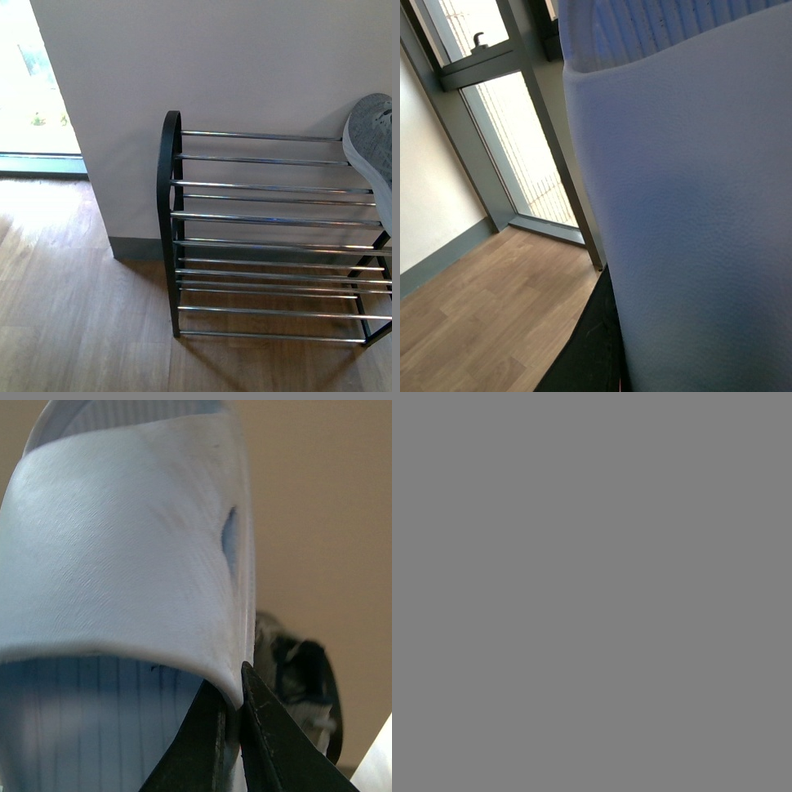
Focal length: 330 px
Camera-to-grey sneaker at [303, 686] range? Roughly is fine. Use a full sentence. In this image, the depth of the grey sneaker at [303, 686] is roughly 39cm.
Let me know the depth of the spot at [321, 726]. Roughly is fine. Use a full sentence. The distance between the lens and the spot at [321, 726] is 29cm.
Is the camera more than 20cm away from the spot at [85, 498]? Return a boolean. false
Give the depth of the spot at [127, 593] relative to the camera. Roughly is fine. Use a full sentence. From the viewpoint of this photo, the spot at [127, 593] is 7cm away.
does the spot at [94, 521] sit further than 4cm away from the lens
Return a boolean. true
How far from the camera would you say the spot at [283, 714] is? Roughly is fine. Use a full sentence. Looking through the camera, the spot at [283, 714] is about 7cm away.
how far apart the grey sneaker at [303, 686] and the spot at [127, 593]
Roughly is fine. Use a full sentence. The grey sneaker at [303, 686] and the spot at [127, 593] sit about 37cm from each other.
